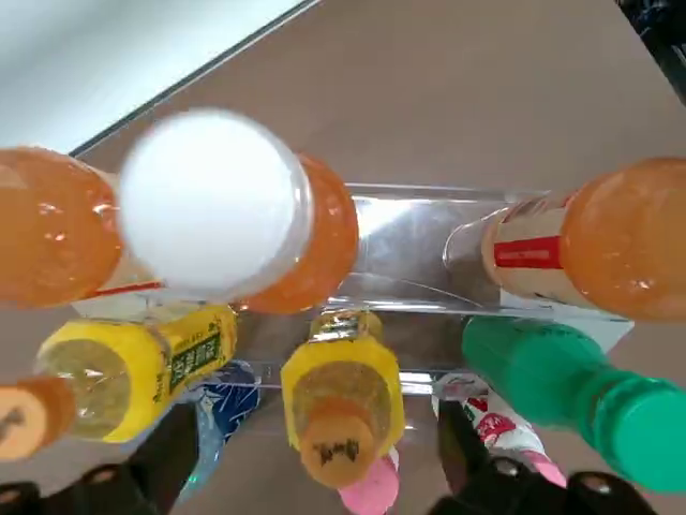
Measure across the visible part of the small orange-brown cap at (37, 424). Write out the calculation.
Real span ~ 2.7 cm
Opposite edges: (37, 377), (37, 450)
Apparent span = 450 - 377 = 73 px
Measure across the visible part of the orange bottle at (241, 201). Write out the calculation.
Real span ~ 3.6 cm
Opposite edges: (220, 297), (259, 126)
Apparent span = sqrt((259 - 220)**2 + (297 - 126)**2) = 175 px
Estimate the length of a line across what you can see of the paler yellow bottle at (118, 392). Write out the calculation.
Real span ~ 6.1 cm
Opposite edges: (107, 321), (126, 440)
Apparent span = sqrt((126 - 107)**2 + (440 - 321)**2) = 121 px
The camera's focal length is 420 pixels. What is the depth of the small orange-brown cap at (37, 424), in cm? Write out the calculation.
Distance from the camera = focal length * real span / apparent span = 420 * 2.7 / 73 = 15.5 cm
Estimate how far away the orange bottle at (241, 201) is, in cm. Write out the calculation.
Distance from the camera = focal length * real span / apparent span = 420 * 3.6 / 175 = 8.6 cm
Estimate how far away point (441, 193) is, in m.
0.274
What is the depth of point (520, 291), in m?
0.242
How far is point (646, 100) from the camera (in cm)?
45.8
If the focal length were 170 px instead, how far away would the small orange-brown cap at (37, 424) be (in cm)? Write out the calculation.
Distance from the camera = focal length * real span / apparent span = 170 * 2.7 / 73 = 6.3 cm
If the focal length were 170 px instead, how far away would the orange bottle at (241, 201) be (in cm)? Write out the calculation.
Distance from the camera = focal length * real span / apparent span = 170 * 3.6 / 175 = 3.5 cm
